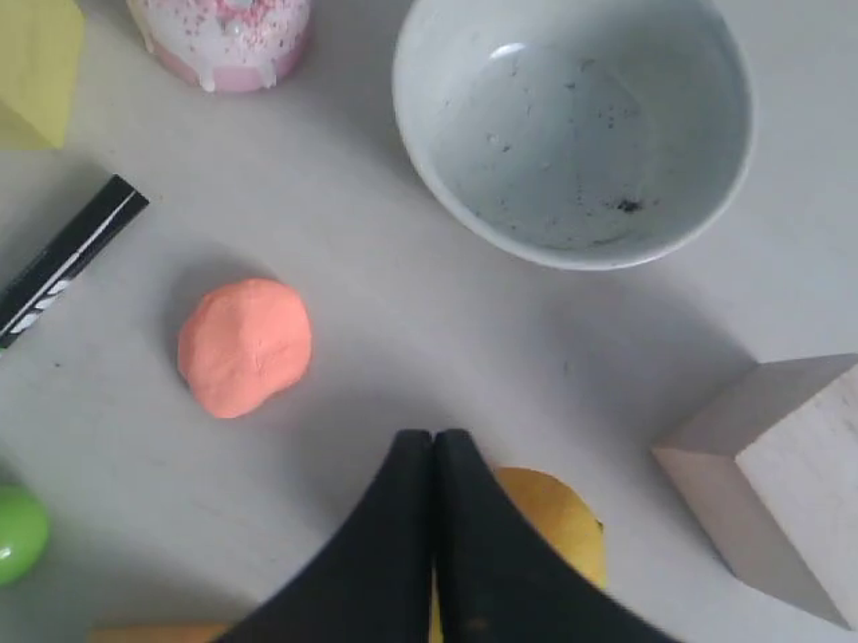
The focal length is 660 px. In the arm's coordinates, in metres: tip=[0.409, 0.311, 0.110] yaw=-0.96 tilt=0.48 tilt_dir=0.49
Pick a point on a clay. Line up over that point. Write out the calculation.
Clay: at (246, 342)
Going straight down, the gripper lands at: (400, 424)
Error right in the picture ~ -0.058 m
Error up in the picture ~ 0.029 m
Picture right, in the arm's axes = (cos(yaw), sin(yaw)) = (cos(-0.96), sin(-0.96)) = (0.574, -0.819)
Picture up, in the arm's axes = (-sin(yaw), cos(yaw)) = (0.819, 0.574)
Move = error right * picture right + error up * picture up = -0.058 * (0.574, -0.819) + 0.029 * (0.819, 0.574) = (-0.010, 0.064) m
Target = tip + move = (0.409, 0.311) + (-0.010, 0.064) = (0.399, 0.375) m
Distance to move = sqrt((-0.010)**2 + 0.064**2) = 0.065 m
Lined up to begin with (within 0.02 m)? 0.065 >= 0.02, so no
